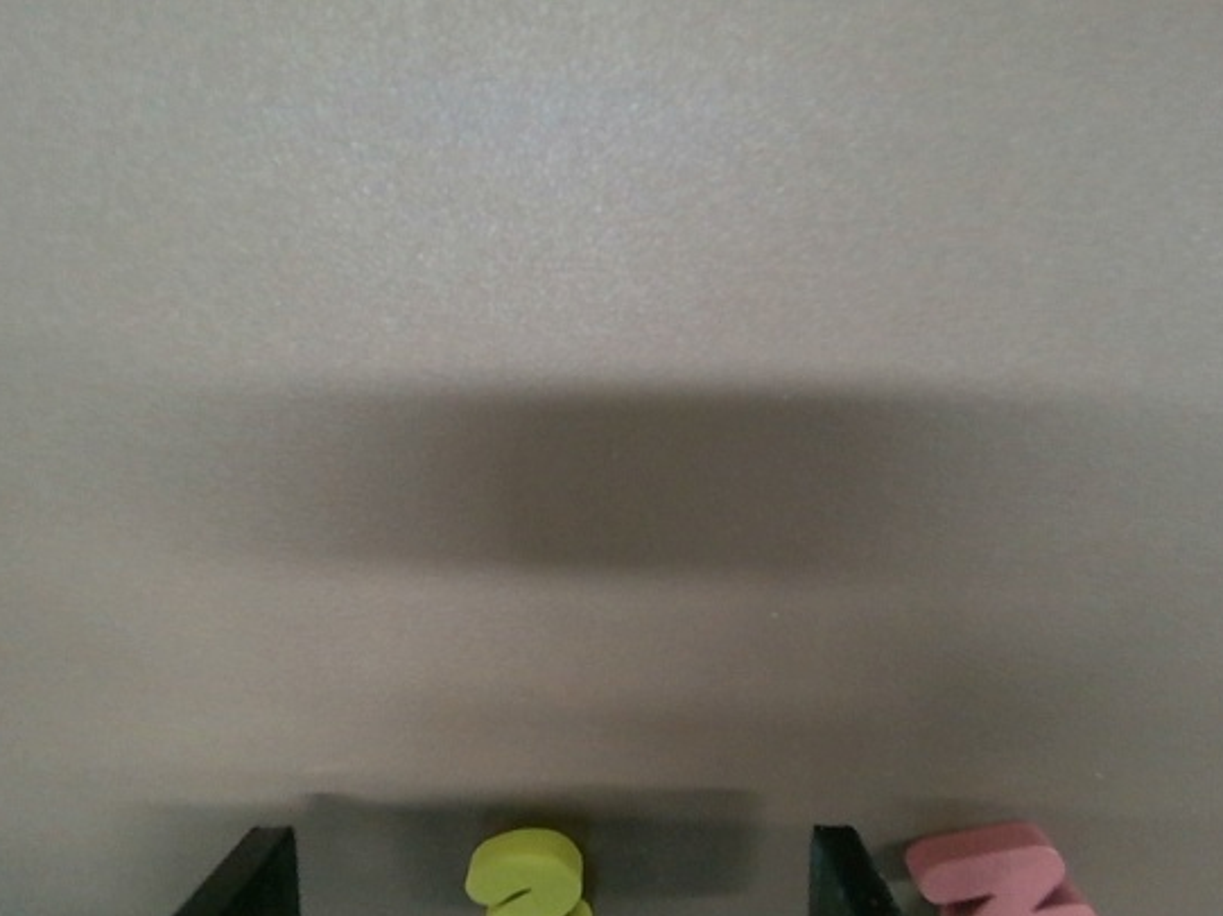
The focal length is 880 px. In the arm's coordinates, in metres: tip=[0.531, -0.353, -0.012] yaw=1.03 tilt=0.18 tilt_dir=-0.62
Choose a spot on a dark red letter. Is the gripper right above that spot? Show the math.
Dark red letter: pixel (1004, 901)
Going straight down, the gripper lands at: (555, 845)
Offset right in the picture ≈ 0.082 m
Offset up in the picture ≈ -0.009 m
Picture right, in the arm's axes = (cos(yaw), sin(yaw)) = (cos(1.03), sin(1.03)) = (0.515, 0.857)
Picture up, in the arm's axes = (-sin(yaw), cos(yaw)) = (-0.857, 0.515)
Move = offset right × picture right + offset up × picture up = 0.082 × (0.515, 0.857) + (-0.009) × (-0.857, 0.515) = (0.050, 0.066) m
New position = tip + move = (0.531, -0.353) + (0.050, 0.066) = (0.581, -0.287) m
Distance to move = √(0.050² + 0.066²) = 0.083 m
Lined up (within 0.02 m)? 0.083 ≥ 0.02, so no
